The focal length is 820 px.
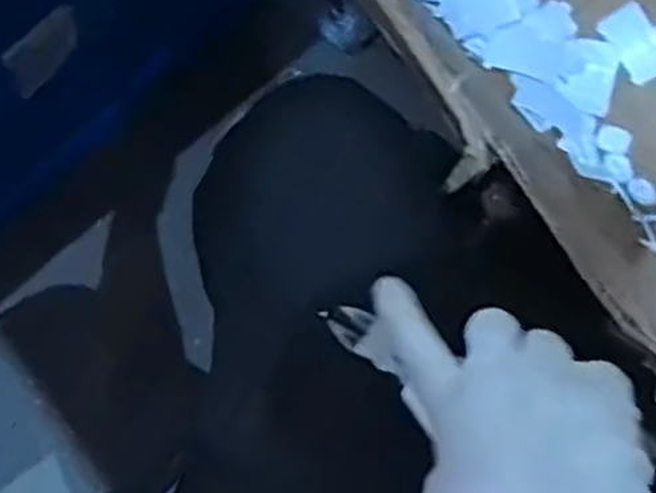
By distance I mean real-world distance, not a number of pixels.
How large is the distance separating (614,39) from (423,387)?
433 millimetres

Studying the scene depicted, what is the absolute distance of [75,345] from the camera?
2.971 ft

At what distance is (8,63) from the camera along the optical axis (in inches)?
25.14

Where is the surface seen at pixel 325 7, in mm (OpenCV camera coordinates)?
(-4, -286, 973)

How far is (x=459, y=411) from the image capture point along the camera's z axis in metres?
0.421

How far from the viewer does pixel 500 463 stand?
39.8 cm

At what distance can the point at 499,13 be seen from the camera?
74.1 cm

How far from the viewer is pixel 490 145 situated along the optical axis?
554 millimetres

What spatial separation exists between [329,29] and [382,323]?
0.606 meters

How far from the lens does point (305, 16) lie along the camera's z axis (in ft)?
3.186

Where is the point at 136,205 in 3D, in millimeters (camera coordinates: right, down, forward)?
(-224, -46, 939)

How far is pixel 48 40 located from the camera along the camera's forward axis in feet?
2.190

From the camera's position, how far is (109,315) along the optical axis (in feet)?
3.014

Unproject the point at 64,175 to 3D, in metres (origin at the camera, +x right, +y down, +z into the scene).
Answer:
(-0.299, -0.079, 0.894)
